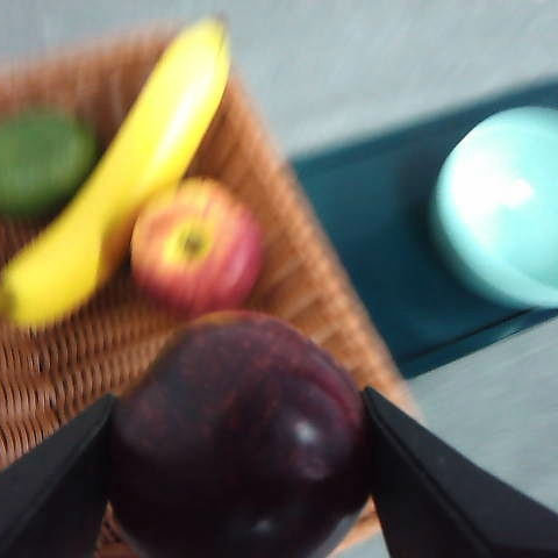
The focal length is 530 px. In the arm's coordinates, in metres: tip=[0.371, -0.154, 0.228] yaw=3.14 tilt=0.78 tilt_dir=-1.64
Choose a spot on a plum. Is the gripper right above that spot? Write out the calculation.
Plum: pixel (238, 437)
Going straight down, the gripper lands at: (245, 406)
Offset right in the image ≈ -0.003 m
Offset up in the image ≈ -0.010 m
Image right, in the arm's axes = (cos(yaw), sin(yaw)) = (cos(3.14), sin(3.14)) = (-1.000, 0.002)
Image up, in the arm's axes = (-sin(yaw), cos(yaw)) = (-0.002, -1.000)
Move = offset right × image right + offset up × image up = -0.003 × (-1.000, 0.002) + (-0.010) × (-0.002, -1.000) = (0.003, 0.010) m
New position = tip + move = (0.371, -0.154) + (0.003, 0.010) = (0.374, -0.144) m
Distance to move = √(0.003² + 0.010²) = 0.010 m
Lined up (within 0.02 m)? 0.010 < 0.02, so yes
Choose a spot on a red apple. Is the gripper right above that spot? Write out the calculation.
Red apple: pixel (198, 244)
Going straight down, the gripper lands at: (245, 406)
Offset right in the image ≈ -0.015 m
Offset up in the image ≈ 0.100 m
Image right, in the arm's axes = (cos(yaw), sin(yaw)) = (cos(3.14), sin(3.14)) = (-1.000, 0.002)
Image up, in the arm's axes = (-sin(yaw), cos(yaw)) = (-0.002, -1.000)
Move = offset right × image right + offset up × image up = -0.015 × (-1.000, 0.002) + 0.100 × (-0.002, -1.000) = (0.015, -0.100) m
New position = tip + move = (0.371, -0.154) + (0.015, -0.100) = (0.386, -0.254) m
Distance to move = √(0.015² + (-0.100)²) = 0.101 m
Lined up (within 0.02 m)? 0.101 ≥ 0.02, so no
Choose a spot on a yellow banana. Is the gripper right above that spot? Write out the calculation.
Yellow banana: pixel (112, 199)
Going straight down, the gripper lands at: (245, 406)
Offset right in the image ≈ -0.063 m
Offset up in the image ≈ 0.135 m
Image right, in the arm's axes = (cos(yaw), sin(yaw)) = (cos(3.14), sin(3.14)) = (-1.000, 0.002)
Image up, in the arm's axes = (-sin(yaw), cos(yaw)) = (-0.002, -1.000)
Move = offset right × image right + offset up × image up = -0.063 × (-1.000, 0.002) + 0.135 × (-0.002, -1.000) = (0.063, -0.135) m
New position = tip + move = (0.371, -0.154) + (0.063, -0.135) = (0.434, -0.289) m
Distance to move = √(0.063² + (-0.135)²) = 0.149 m
Lined up (within 0.02 m)? 0.149 ≥ 0.02, so no
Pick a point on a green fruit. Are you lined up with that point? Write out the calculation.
Green fruit: pixel (23, 163)
Going straight down, the gripper lands at: (245, 406)
Offset right in the image ≈ -0.110 m
Offset up in the image ≈ 0.151 m
Image right, in the arm's axes = (cos(yaw), sin(yaw)) = (cos(3.14), sin(3.14)) = (-1.000, 0.002)
Image up, in the arm's axes = (-sin(yaw), cos(yaw)) = (-0.002, -1.000)
Move = offset right × image right + offset up × image up = -0.110 × (-1.000, 0.002) + 0.151 × (-0.002, -1.000) = (0.110, -0.151) m
New position = tip + move = (0.371, -0.154) + (0.110, -0.151) = (0.481, -0.305) m
Distance to move = √(0.110² + (-0.151)²) = 0.187 m
Lined up (within 0.02 m)? 0.187 ≥ 0.02, so no
